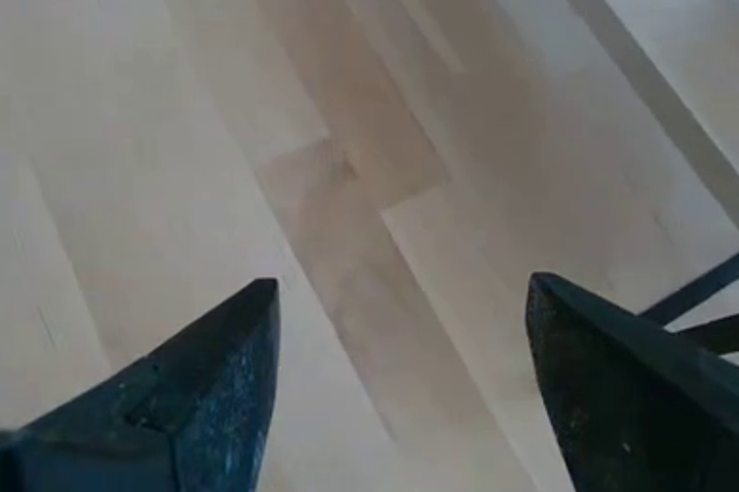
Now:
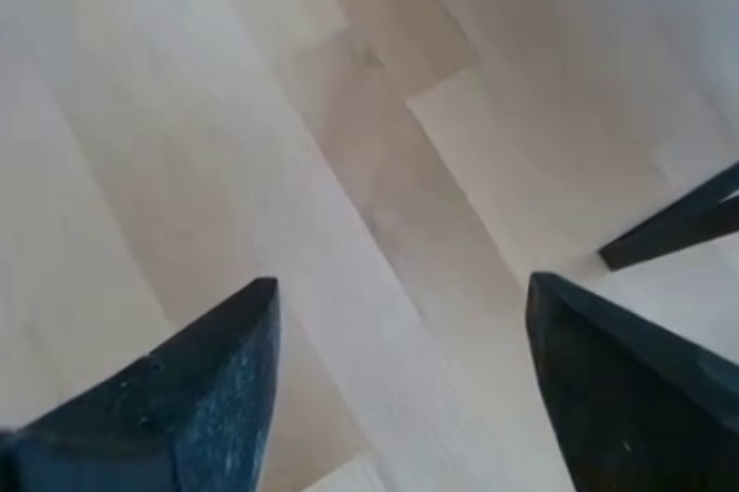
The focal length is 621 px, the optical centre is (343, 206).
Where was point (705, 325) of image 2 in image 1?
hidden
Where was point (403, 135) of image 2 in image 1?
[375, 245]
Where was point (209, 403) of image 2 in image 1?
on the gripper
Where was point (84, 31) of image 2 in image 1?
[76, 126]
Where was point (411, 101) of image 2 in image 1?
[384, 213]
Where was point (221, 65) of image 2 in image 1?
[205, 167]
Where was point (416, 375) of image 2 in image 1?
[377, 486]
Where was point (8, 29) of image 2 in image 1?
[2, 119]
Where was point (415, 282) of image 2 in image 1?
[380, 390]
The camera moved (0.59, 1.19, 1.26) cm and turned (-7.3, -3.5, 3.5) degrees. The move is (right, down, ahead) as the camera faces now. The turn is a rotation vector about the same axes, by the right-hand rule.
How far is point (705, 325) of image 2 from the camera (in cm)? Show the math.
In image 1: hidden, so can't triangulate
Estimated depth ~ 28.2 cm
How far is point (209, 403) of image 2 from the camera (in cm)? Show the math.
In image 1: it moves with the camera, so can't triangulate
Estimated depth ~ 6.7 cm
